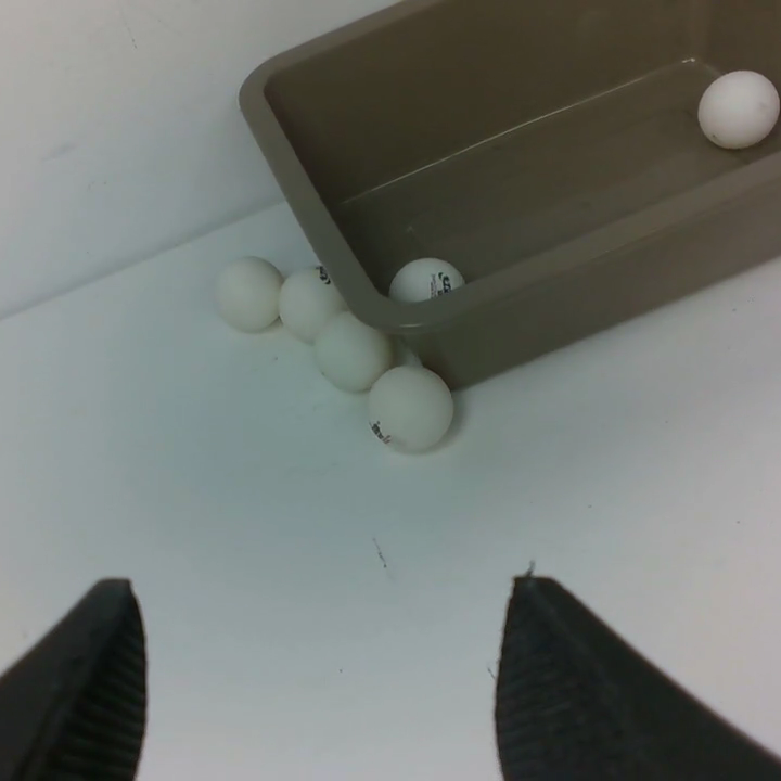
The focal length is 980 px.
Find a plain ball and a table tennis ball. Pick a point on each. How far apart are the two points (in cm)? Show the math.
Plain ball: at (355, 356), depth: about 45.8 cm
Table tennis ball: at (741, 106), depth: about 50.3 cm
Gap in the image plane: about 23.8 cm
Depth gap = 50.3 - 45.8 = 4.5 cm
Total distance = sqrt(gap in the image plane^2 + depth gap^2) = sqrt(23.8^2 + 4.5^2) = 24.2 cm
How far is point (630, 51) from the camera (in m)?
0.576
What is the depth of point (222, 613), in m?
0.423
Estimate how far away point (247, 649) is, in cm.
40.9
